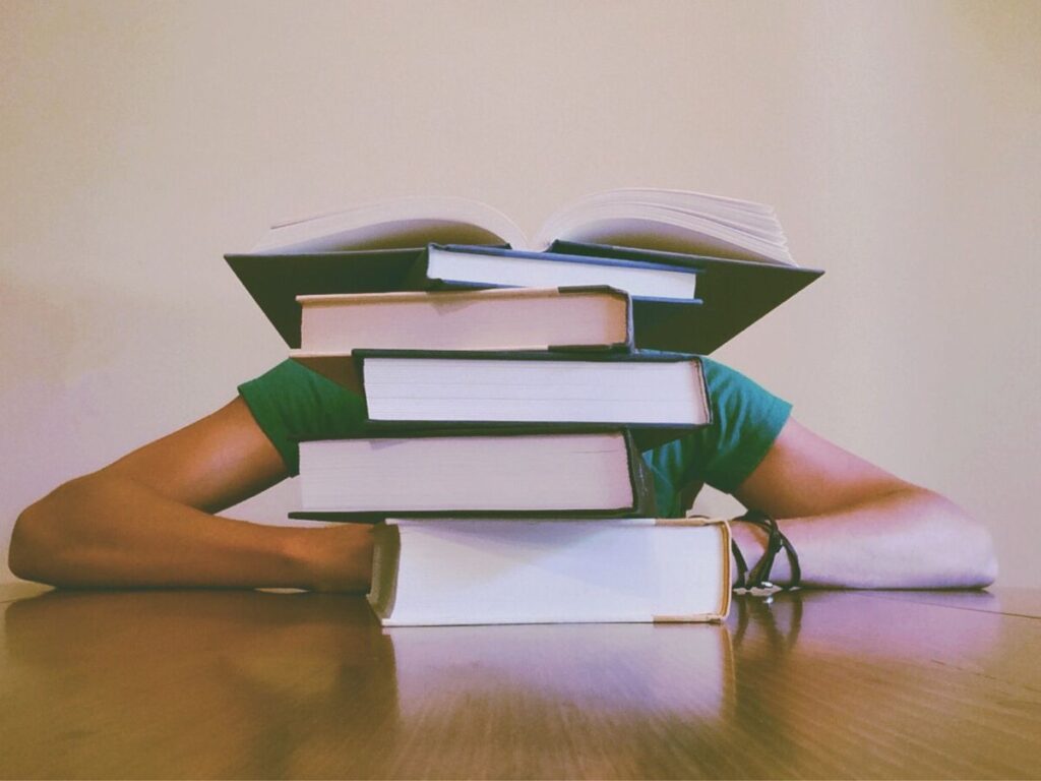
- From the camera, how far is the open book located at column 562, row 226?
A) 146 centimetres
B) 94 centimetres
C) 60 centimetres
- C) 60 centimetres
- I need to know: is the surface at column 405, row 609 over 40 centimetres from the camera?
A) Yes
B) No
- A) Yes
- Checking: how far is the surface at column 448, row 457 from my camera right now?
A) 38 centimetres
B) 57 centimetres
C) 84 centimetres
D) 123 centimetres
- B) 57 centimetres
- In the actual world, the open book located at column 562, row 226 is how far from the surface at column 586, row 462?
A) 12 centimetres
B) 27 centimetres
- A) 12 centimetres
